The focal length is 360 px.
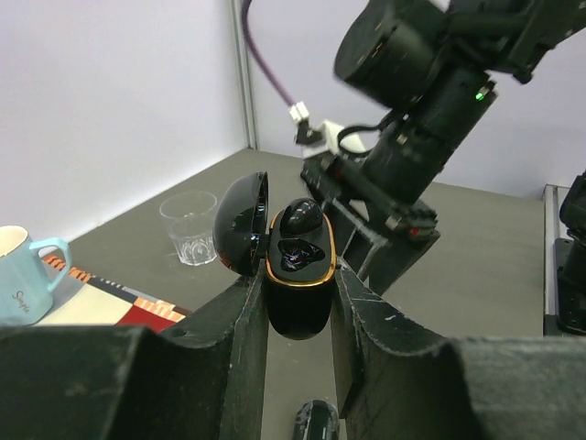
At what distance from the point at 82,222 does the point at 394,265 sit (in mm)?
590

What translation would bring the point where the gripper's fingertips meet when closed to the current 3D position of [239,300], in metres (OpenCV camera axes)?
(-0.017, 0.003, -0.052)

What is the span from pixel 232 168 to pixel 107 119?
292 mm

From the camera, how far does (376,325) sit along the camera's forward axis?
0.08 metres

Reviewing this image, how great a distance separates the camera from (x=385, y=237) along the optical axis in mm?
274

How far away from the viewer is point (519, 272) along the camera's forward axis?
0.50 meters

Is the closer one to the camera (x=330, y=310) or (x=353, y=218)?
(x=330, y=310)

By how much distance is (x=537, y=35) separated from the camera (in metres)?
0.22

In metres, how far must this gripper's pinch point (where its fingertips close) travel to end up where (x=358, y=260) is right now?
0.14

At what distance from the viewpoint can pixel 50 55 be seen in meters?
0.56

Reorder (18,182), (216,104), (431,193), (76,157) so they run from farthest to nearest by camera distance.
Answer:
(216,104) > (431,193) > (76,157) > (18,182)

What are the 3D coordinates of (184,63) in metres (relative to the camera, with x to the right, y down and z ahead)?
(-0.248, -0.343, 0.778)

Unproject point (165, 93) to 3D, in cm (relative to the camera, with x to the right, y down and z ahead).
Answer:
(-28.1, -27.0, 75.3)

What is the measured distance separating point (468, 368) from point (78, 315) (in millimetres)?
533

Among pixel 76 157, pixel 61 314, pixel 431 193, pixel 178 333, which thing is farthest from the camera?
pixel 431 193

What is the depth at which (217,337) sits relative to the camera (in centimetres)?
6.9

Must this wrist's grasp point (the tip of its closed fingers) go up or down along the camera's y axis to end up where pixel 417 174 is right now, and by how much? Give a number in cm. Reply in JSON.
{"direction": "up", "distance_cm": 5.5}

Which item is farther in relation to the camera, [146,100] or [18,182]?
[146,100]

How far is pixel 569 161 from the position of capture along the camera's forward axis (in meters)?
0.68

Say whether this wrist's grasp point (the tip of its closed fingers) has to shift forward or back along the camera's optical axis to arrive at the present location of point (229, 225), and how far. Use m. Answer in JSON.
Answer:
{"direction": "back", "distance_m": 0.044}

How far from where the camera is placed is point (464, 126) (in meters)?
0.26

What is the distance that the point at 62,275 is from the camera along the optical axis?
1.493ft

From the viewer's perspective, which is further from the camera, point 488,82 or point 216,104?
point 216,104

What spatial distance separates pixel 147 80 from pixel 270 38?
31.8 cm

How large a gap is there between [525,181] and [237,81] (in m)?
0.72

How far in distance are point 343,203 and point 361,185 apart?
0.068ft

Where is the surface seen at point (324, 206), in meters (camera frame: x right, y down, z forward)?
(0.022, -0.011, 0.297)
